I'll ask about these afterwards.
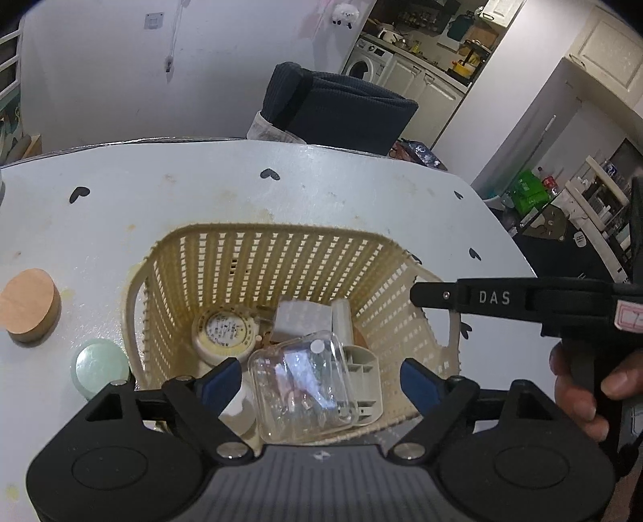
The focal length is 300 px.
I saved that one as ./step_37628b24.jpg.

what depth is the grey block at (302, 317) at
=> The grey block at (302, 317) lies at roughly 23.4cm from the camera.
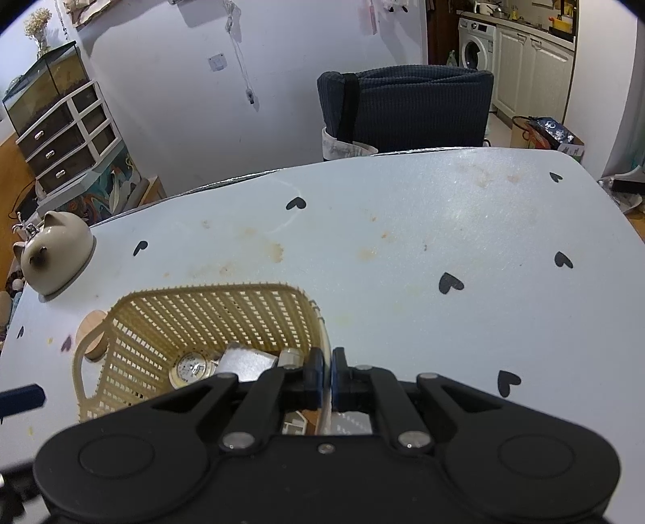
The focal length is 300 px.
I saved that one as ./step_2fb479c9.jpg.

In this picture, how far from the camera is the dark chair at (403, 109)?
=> The picture puts the dark chair at (403, 109) at a depth of 51.3cm.
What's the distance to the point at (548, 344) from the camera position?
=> Seen from the camera, the point at (548, 344) lies at a depth of 22.8cm.
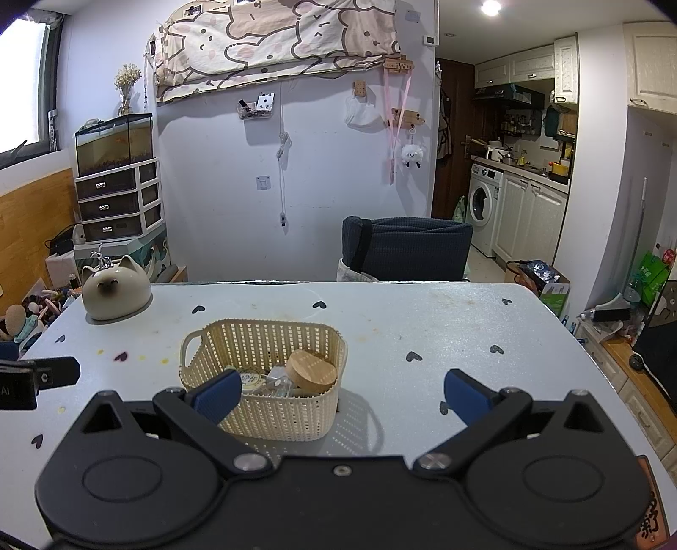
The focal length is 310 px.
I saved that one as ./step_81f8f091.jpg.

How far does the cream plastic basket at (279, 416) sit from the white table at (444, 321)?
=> As the crow flies, the white table at (444, 321) to the cream plastic basket at (279, 416) is 38.5cm.
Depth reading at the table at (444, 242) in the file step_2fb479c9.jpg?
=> The camera sees the table at (444, 242) in the file step_2fb479c9.jpg at a depth of 31.9cm.
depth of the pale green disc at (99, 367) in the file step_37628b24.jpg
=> The pale green disc at (99, 367) in the file step_37628b24.jpg is at a depth of 17.1cm.
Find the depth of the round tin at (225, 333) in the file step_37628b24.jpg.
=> Looking through the camera, the round tin at (225, 333) in the file step_37628b24.jpg is about 21.9cm away.
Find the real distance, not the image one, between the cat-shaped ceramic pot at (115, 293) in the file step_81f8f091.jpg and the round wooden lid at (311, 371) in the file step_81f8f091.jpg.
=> Measured point to point, the cat-shaped ceramic pot at (115, 293) in the file step_81f8f091.jpg and the round wooden lid at (311, 371) in the file step_81f8f091.jpg are 47.3cm apart.
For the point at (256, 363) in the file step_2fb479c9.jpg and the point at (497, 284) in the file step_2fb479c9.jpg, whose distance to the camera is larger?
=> Of the point at (256, 363) in the file step_2fb479c9.jpg and the point at (497, 284) in the file step_2fb479c9.jpg, the more remote from the camera is the point at (497, 284) in the file step_2fb479c9.jpg.
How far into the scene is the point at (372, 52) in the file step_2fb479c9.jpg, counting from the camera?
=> Looking through the camera, the point at (372, 52) in the file step_2fb479c9.jpg is about 74.6cm away.
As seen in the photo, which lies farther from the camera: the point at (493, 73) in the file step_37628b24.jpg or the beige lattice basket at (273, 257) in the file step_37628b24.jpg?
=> Of the point at (493, 73) in the file step_37628b24.jpg and the beige lattice basket at (273, 257) in the file step_37628b24.jpg, the camera is farther from the point at (493, 73) in the file step_37628b24.jpg.
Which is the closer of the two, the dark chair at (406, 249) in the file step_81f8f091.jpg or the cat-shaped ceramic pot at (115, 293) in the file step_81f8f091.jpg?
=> The nearer to the camera, of the dark chair at (406, 249) in the file step_81f8f091.jpg and the cat-shaped ceramic pot at (115, 293) in the file step_81f8f091.jpg, is the cat-shaped ceramic pot.
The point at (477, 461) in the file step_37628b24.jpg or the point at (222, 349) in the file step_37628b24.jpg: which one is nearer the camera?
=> In the comparison between the point at (477, 461) in the file step_37628b24.jpg and the point at (222, 349) in the file step_37628b24.jpg, the closer to the camera is the point at (477, 461) in the file step_37628b24.jpg.
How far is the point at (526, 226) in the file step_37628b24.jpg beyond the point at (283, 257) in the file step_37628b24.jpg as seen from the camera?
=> Measured from the camera, the point at (526, 226) in the file step_37628b24.jpg sits behind the point at (283, 257) in the file step_37628b24.jpg by 115.6cm.
